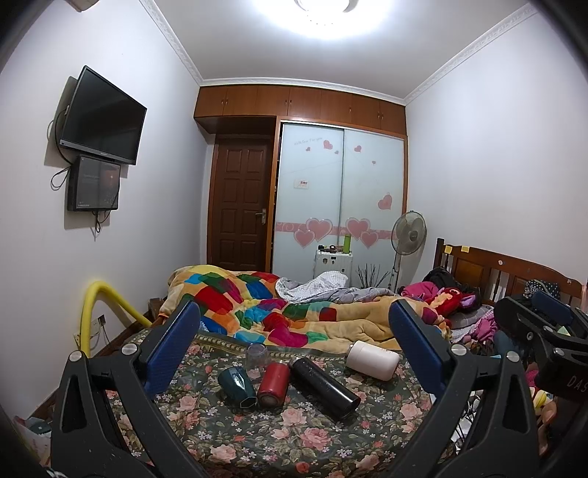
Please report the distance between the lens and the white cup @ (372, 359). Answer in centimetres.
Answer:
49.4
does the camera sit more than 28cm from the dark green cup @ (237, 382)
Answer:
yes
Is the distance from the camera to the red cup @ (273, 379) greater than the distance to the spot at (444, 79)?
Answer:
no
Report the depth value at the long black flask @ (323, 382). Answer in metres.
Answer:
0.428
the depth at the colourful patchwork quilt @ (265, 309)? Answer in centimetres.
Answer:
107.3
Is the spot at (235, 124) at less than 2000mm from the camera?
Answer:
no
